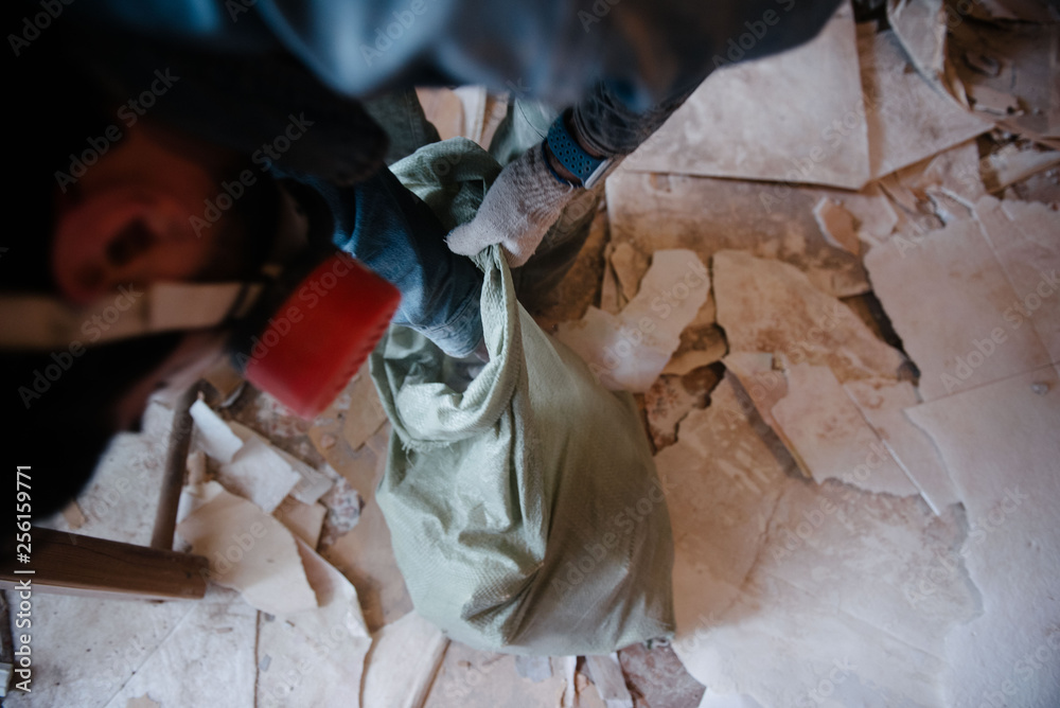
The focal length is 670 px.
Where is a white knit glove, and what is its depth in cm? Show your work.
Location: (515, 210)
Endpoints: (461, 254), (551, 175)
Apparent size = √((551 - 461)² + (254 - 175)²) = 120 px
Real size ≈ 11.3 cm
Distance from the camera = focal length × real size / apparent size = 670 × 11.3 / 120 = 63.1 cm
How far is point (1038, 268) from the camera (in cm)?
111.0
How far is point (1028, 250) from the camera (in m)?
1.128
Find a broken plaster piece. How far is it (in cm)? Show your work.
Location: (795, 319)
Endpoints: (712, 272), (897, 372)
Apparent size = √((897 - 712)² + (372 - 272)²) = 210 px
Real size ≈ 34.1 cm
Distance from the camera = focal length × real size / apparent size = 670 × 34.1 / 210 = 108.8 cm
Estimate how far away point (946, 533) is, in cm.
96.1
